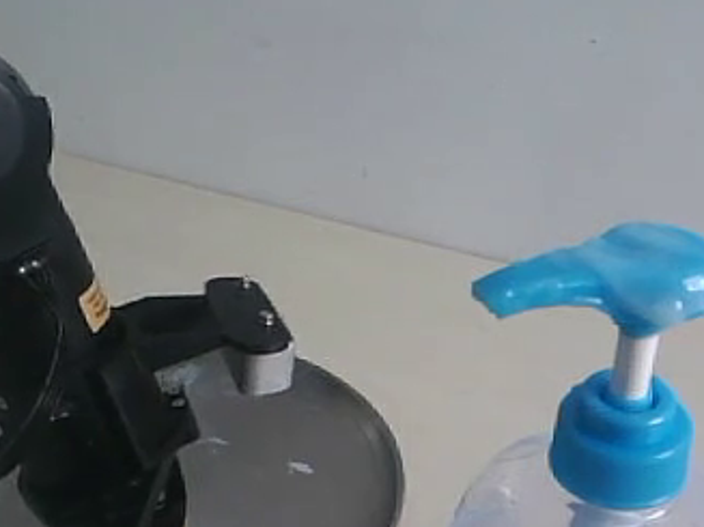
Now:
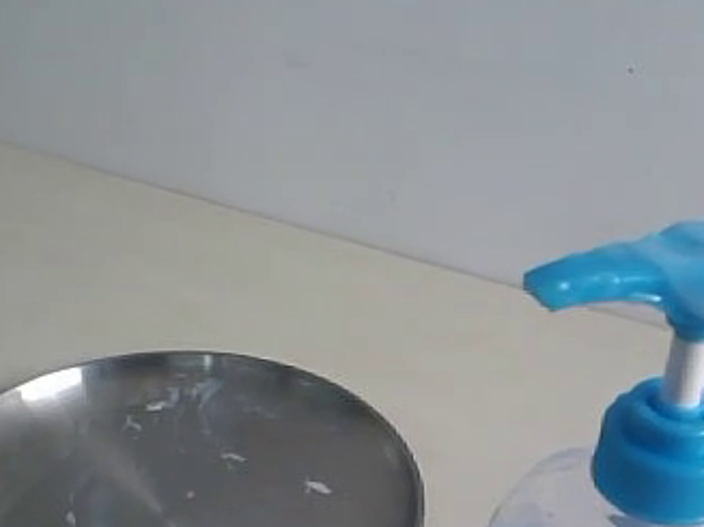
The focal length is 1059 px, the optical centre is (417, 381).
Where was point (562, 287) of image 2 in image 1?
[508, 295]
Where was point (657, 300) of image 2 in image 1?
[599, 302]
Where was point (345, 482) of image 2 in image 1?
[326, 462]
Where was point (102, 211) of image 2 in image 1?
[78, 198]
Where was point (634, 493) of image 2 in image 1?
[589, 481]
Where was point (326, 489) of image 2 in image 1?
[308, 469]
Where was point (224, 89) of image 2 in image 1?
[194, 72]
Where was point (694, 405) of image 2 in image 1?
[642, 396]
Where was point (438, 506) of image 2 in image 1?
[416, 482]
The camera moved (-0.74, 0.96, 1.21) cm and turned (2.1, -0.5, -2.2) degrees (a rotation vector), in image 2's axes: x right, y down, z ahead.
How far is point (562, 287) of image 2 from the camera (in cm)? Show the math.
Same point in image 1: (508, 295)
Lens distortion: small
Without the rotation = (508, 295) rotated by (-2.1, 0.5, 2.2) degrees = (520, 338)
Parallax in y = 338 - 287 = 51 px
Pixels from centre = 338 - 381 = -43 px
Depth = (focal length * move down - pixels from centre * move ahead) / parallax = (1059 * 0.96 - (-43) * 1.21) / 51 = (1016.64 - (-52.03)) / 51 = 1068.67 / 51 = 21.0 cm
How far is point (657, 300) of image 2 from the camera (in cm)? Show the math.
Same point in image 1: (599, 302)
Lens distortion: small
Without the rotation = (599, 302) rotated by (-2.1, 0.5, 2.2) degrees = (610, 348)
Parallax in y = 348 - 300 = 48 px
Pixels from centre = 348 - 381 = -33 px
Depth = (focal length * move down - pixels from centre * move ahead) / parallax = (1059 * 0.96 - (-33) * 1.21) / 48 = (1016.64 - (-39.93)) / 48 = 1056.57 / 48 = 22.0 cm
